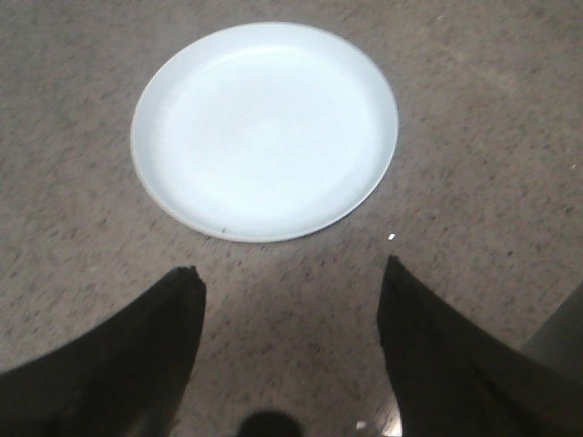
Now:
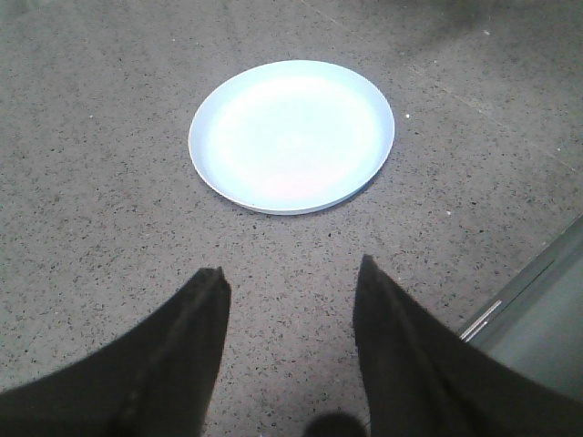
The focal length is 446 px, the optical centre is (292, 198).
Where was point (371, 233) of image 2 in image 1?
[374, 259]
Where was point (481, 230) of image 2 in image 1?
[510, 252]
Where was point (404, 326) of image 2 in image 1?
on the gripper
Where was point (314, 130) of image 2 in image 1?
[296, 119]
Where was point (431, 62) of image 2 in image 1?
[437, 18]
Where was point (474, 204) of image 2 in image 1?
[499, 216]
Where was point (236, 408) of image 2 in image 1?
out of view
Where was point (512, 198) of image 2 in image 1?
[546, 206]
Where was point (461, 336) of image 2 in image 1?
hidden
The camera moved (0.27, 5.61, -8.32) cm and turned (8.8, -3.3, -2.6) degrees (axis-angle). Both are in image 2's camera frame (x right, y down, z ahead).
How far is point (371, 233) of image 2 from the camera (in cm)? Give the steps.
Same point in image 1: (374, 259)
Lens distortion: small
With the camera's turn undone = (374, 259) rotated by (-8.8, 3.3, 2.6) degrees = (400, 337)
Parallax in y = 337 - 233 = 104 px
Pixels from centre = 337 - 198 = 139 px
Depth = (focal length · move down - pixels from centre · move ahead) / parallax = (446 · 5.61 - 139 · (-8.32)) / 104 = (2502.06 - (-1156.48)) / 104 = 3658.54 / 104 = 35.2 cm
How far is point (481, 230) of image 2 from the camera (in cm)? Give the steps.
Same point in image 1: (510, 252)
Lens distortion: small
With the camera's turn undone = (510, 252) rotated by (-8.8, 3.3, 2.6) degrees = (546, 338)
Parallax in y = 338 - 230 = 108 px
Pixels from centre = 338 - 198 = 140 px
Depth = (focal length · move down - pixels from centre · move ahead) / parallax = (446 · 5.61 - 140 · (-8.32)) / 108 = (2502.06 - (-1164.8)) / 108 = 3666.86 / 108 = 34.0 cm
